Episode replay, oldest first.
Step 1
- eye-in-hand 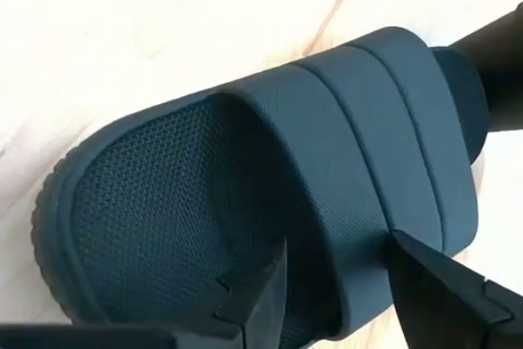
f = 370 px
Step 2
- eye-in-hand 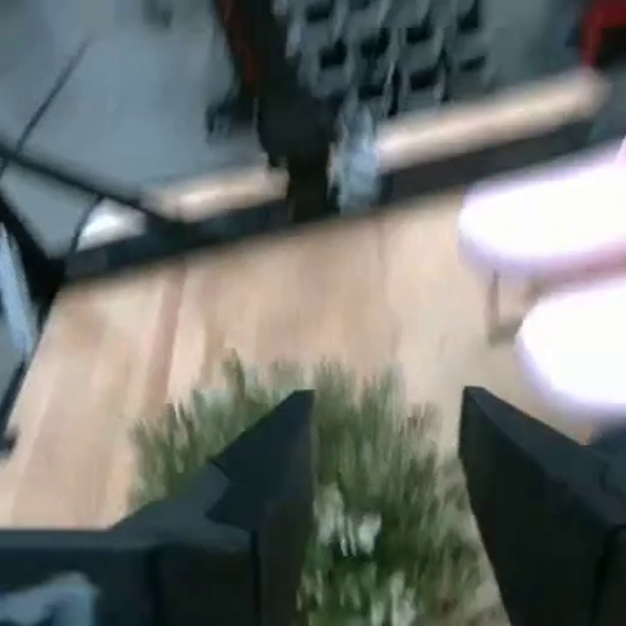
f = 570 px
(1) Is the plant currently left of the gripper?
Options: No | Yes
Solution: No
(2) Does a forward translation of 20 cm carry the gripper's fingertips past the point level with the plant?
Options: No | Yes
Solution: Yes
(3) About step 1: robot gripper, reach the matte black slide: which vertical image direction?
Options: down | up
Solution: up
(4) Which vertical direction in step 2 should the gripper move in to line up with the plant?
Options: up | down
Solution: down
